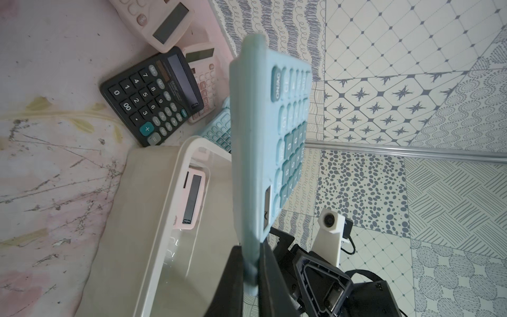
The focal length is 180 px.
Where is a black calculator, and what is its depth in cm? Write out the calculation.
Pixel: (154, 97)
Edges: (120, 119), (194, 79)
Size in pixels = √((194 − 120)² + (119 − 79)²) = 84 px
Physical size ≈ 14.6 cm
Depth = focal length × physical size / size in pixels = 180 × 14.6 / 84 = 31.3 cm
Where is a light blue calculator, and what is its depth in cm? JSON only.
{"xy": [270, 83], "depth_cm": 7.4}
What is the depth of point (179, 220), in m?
0.366
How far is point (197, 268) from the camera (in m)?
0.377
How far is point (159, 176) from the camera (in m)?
0.228
